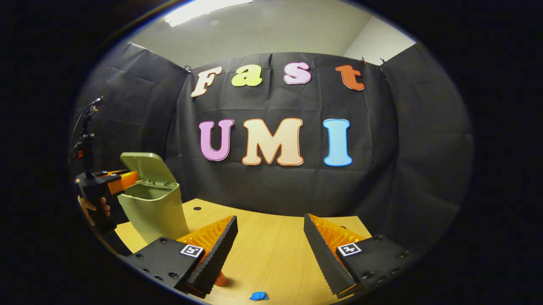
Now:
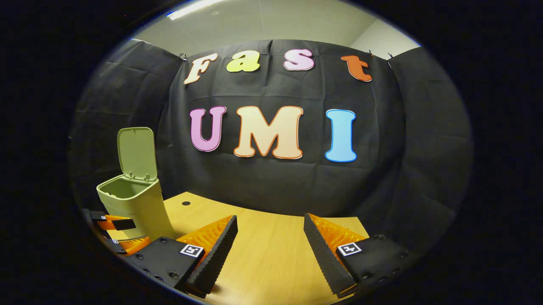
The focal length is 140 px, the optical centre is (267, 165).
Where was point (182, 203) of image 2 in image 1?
[193, 208]
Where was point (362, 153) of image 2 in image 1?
[357, 157]
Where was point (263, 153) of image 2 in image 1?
[268, 161]
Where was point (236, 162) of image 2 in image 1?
[243, 170]
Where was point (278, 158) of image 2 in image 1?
[281, 165]
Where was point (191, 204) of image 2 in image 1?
[201, 209]
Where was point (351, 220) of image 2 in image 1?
[352, 219]
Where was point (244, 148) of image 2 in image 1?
[252, 157]
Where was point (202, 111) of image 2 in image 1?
[211, 123]
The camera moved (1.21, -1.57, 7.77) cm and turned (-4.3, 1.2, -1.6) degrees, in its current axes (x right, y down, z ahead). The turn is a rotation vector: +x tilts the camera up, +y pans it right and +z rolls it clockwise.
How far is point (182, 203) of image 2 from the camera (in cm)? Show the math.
In image 1: (193, 208)
Lens distortion: too large to triangulate
Depth: about 64.8 cm
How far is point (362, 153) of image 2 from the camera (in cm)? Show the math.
In image 1: (357, 157)
Lens distortion: too large to triangulate
Depth: about 52.6 cm
